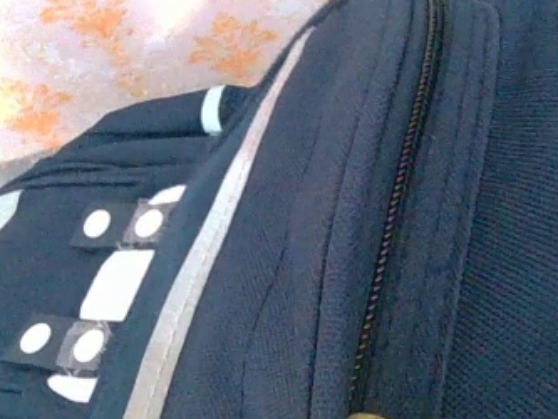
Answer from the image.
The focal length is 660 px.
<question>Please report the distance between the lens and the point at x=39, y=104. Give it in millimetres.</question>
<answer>451 mm.</answer>
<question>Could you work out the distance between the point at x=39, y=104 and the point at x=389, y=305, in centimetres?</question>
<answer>40.2 cm.</answer>
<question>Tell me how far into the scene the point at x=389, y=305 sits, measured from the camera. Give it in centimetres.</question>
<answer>10.0 cm.</answer>
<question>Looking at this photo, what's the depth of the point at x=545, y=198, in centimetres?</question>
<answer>10.7 cm.</answer>
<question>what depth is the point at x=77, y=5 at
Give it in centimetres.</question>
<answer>39.9 cm.</answer>
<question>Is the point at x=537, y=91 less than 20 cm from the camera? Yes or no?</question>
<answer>Yes.</answer>
